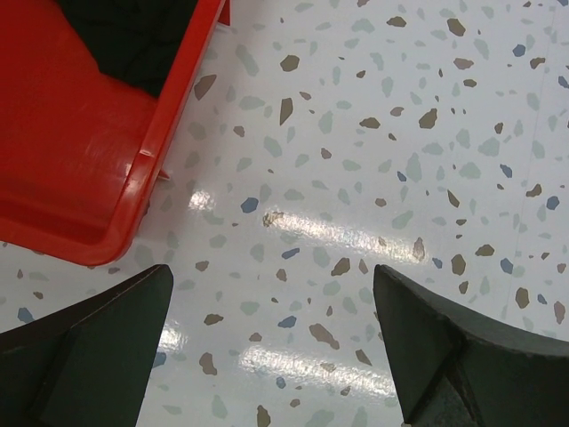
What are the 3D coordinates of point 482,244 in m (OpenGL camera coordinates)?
(0.179, -0.026, -0.321)

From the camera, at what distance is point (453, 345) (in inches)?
3.07

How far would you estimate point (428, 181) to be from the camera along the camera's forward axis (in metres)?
0.320

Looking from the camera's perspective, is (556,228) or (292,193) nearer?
(292,193)

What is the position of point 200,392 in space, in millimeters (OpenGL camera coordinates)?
(-72, -141, -276)

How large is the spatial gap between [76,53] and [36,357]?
0.983 feet

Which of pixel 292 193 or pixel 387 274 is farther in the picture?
pixel 292 193

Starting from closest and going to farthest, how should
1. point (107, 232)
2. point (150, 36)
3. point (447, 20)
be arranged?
point (107, 232), point (150, 36), point (447, 20)

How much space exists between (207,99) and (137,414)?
0.825 ft

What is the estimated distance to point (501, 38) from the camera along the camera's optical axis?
34.6cm

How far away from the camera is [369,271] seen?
0.998 feet

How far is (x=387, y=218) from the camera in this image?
311mm

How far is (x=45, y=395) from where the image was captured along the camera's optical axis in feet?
0.233

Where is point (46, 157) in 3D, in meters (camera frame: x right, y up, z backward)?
(-0.195, 0.047, -0.275)

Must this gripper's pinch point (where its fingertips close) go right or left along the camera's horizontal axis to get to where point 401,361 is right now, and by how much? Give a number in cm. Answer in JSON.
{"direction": "right", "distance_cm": 4.5}

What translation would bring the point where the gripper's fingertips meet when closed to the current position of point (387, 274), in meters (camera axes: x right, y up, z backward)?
(0.044, 0.003, 0.018)

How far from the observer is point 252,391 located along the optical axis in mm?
281

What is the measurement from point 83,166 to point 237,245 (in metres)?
0.140

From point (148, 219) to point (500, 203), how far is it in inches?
12.58

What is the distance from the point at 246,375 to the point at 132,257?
0.440 feet

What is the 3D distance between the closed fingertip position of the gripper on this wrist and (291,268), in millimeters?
149

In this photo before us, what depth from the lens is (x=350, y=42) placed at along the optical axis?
1.063ft

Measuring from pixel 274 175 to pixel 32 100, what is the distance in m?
0.205

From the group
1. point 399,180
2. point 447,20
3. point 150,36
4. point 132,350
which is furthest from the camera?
point 447,20

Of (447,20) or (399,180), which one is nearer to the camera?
(399,180)

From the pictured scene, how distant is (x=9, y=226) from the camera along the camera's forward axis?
198 millimetres

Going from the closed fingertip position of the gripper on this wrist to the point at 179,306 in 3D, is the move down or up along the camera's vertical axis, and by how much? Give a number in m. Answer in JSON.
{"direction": "down", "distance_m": 0.049}
